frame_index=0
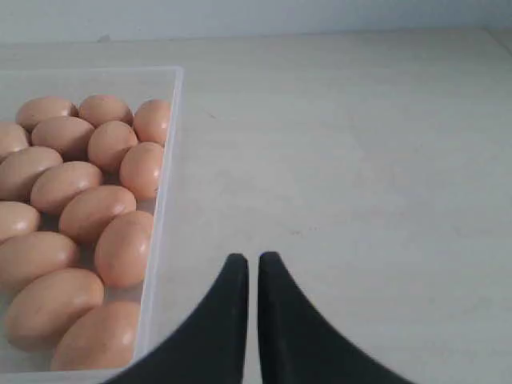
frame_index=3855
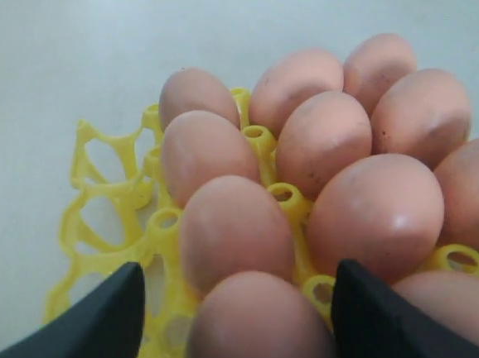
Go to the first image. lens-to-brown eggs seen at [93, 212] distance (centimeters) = 29.1
